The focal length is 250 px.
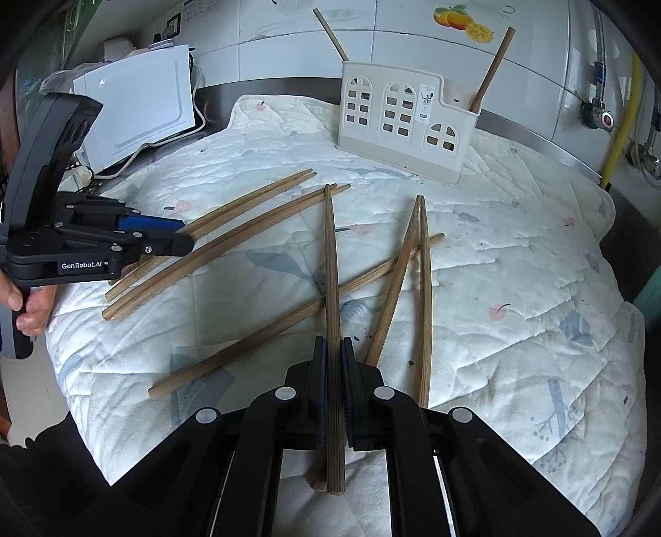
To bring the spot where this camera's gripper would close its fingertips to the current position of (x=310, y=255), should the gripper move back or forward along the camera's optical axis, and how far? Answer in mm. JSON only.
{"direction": "forward", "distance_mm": 47}

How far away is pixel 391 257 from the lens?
17.8 centimetres

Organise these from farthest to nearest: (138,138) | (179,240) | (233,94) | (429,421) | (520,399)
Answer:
(233,94) → (138,138) → (179,240) → (520,399) → (429,421)

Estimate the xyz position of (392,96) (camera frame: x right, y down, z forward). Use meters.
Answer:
(0.079, -0.232, 0.252)

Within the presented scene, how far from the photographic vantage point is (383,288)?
15.7 cm

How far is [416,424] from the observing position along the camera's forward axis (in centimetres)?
6.3

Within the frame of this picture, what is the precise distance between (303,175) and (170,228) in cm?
15.2

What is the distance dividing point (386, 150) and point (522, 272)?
0.233 m

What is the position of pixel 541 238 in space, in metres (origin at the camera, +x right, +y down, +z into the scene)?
(0.260, -0.052, 0.228)

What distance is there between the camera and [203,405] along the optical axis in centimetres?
10.0

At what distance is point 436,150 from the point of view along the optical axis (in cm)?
27.1

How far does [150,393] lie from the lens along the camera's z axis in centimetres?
9.7

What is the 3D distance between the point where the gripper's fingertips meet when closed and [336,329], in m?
0.012

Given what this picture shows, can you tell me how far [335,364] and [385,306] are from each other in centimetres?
4.8

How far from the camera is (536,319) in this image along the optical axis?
0.467 ft

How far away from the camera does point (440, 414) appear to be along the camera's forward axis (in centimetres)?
7.1

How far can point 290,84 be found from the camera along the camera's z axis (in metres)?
0.389

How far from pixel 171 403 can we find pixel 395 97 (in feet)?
1.203

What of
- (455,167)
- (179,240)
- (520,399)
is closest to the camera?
(520,399)

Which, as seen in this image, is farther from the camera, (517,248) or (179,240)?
(517,248)

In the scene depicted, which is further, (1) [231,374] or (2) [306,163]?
(2) [306,163]

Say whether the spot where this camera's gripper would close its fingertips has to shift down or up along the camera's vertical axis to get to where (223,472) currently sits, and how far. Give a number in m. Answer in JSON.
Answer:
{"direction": "down", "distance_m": 0.022}

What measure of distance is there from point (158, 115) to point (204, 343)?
0.589m

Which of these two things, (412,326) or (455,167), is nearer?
(412,326)

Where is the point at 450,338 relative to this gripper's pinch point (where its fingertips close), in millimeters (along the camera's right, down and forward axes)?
(68, -3, 4)

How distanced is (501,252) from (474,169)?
211mm

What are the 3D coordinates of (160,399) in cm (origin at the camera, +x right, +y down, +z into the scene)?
(-8.6, 6.0, 9.8)
